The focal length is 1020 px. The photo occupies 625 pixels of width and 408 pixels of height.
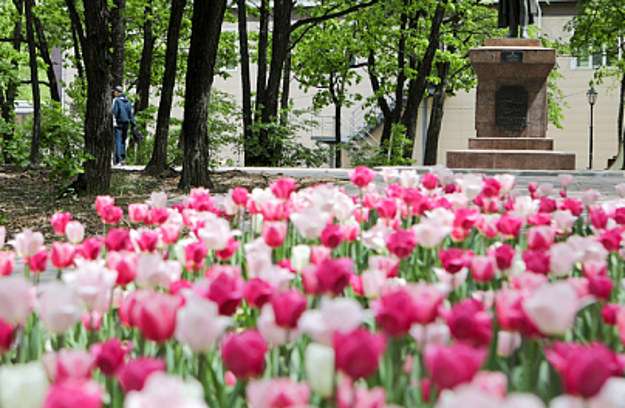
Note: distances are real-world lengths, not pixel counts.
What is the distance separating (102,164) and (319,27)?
59.1 ft

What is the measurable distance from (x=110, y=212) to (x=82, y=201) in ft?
29.3

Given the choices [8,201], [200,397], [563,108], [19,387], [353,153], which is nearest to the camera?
[19,387]

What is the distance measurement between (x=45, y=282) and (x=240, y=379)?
5.00 metres

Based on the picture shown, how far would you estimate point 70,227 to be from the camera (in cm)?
406

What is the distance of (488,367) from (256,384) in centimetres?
116

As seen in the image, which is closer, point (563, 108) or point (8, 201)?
point (8, 201)

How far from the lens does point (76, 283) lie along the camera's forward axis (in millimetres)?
2744

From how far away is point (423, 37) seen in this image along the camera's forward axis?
29.5 m

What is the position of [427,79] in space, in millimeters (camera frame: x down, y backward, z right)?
(-3912, -32606, 3594)

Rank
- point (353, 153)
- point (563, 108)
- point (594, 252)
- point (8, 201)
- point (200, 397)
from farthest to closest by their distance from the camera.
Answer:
point (563, 108) → point (353, 153) → point (8, 201) → point (594, 252) → point (200, 397)

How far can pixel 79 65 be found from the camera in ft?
86.9

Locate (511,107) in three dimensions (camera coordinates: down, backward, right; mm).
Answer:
(-2017, -21840, 4131)

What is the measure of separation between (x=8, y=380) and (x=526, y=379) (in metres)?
1.38

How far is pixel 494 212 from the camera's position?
617 cm

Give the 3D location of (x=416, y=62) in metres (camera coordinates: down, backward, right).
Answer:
(-4.32, -31.63, 3.16)

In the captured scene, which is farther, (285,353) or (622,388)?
(285,353)

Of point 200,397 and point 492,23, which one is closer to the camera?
point 200,397

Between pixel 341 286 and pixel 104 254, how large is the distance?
65.0 inches

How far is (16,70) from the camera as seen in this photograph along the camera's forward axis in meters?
14.3

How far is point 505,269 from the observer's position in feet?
11.6

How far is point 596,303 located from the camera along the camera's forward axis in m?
3.63

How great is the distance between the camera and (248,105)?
87.7 feet
